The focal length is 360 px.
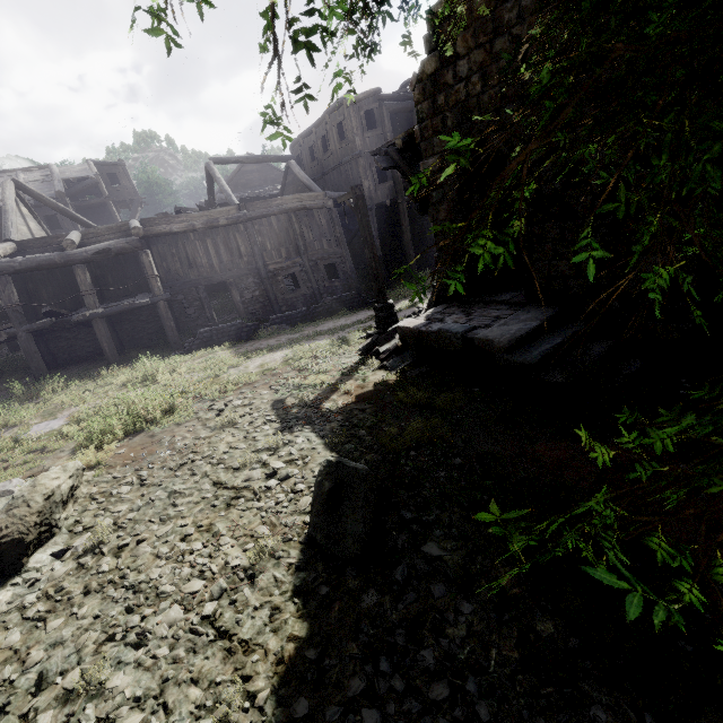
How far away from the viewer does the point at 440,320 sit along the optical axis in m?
9.55

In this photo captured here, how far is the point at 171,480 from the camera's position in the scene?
609cm

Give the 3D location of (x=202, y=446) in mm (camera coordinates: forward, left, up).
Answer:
(7027, 3085, -1658)

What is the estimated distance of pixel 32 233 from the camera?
17.9 m

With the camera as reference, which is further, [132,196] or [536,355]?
[132,196]

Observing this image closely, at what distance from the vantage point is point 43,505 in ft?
15.7

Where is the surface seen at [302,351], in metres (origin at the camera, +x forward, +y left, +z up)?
(11.72, 1.92, 0.31)

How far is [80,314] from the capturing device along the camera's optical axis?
13188 mm

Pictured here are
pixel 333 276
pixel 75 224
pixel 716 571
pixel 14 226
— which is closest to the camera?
pixel 716 571

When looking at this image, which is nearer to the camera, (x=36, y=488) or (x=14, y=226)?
(x=36, y=488)

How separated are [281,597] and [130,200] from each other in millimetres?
37070

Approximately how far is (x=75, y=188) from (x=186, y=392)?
27149 mm

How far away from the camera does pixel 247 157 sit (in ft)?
70.5

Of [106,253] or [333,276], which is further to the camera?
[333,276]

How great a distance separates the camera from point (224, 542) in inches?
182

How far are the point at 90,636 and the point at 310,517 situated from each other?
2.46m

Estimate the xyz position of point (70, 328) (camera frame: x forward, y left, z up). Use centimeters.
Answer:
(1545, 1243, 142)

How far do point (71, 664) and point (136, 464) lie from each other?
144 inches

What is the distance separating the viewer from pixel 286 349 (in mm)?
12461

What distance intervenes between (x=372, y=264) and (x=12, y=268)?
41.4ft

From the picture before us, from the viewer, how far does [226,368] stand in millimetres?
11234

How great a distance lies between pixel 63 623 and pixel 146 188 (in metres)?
53.7

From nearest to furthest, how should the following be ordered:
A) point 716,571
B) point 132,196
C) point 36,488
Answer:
point 716,571, point 36,488, point 132,196
